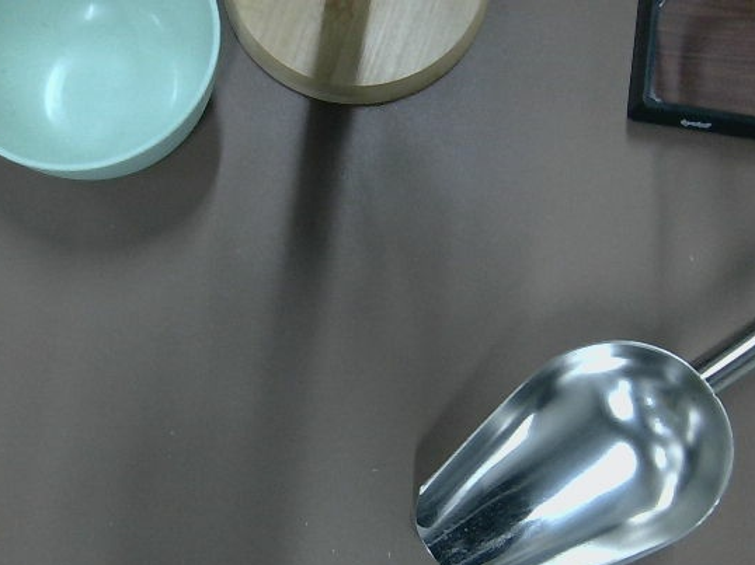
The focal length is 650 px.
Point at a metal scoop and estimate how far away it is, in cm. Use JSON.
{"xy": [585, 478], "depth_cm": 31.5}
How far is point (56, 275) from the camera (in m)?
0.347
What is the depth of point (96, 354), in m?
0.341
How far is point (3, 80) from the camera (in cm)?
33.3
